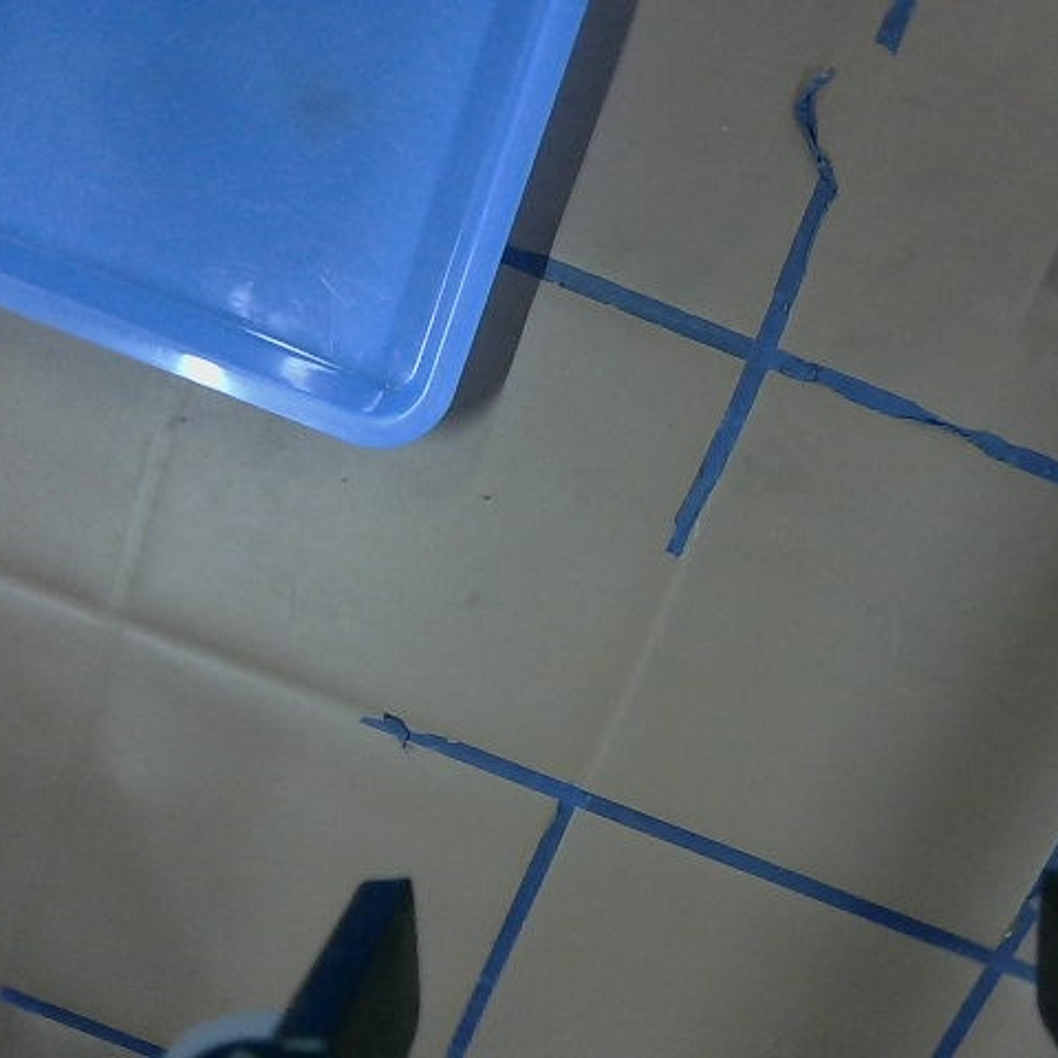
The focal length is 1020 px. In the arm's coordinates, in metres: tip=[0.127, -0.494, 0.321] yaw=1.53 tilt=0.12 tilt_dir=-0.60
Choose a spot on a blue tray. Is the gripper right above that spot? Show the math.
Blue tray: pixel (256, 197)
Spot straight below the gripper: (717, 520)
Gap right in the picture ≈ -0.204 m
Gap up in the picture ≈ 0.148 m
Picture right, in the arm's axes = (cos(yaw), sin(yaw)) = (cos(1.53), sin(1.53)) = (0.041, 0.999)
Picture up, in the arm's axes = (-sin(yaw), cos(yaw)) = (-0.999, 0.041)
Move = gap right × picture right + gap up × picture up = -0.204 × (0.041, 0.999) + 0.148 × (-0.999, 0.041) = (-0.156, -0.198) m
New position = tip + move = (0.127, -0.494) + (-0.156, -0.198) = (-0.029, -0.692) m
Length of the move = √((-0.156)² + (-0.198)²) = 0.252 m
Lined up (within 0.02 m)? 0.252 ≥ 0.02, so no
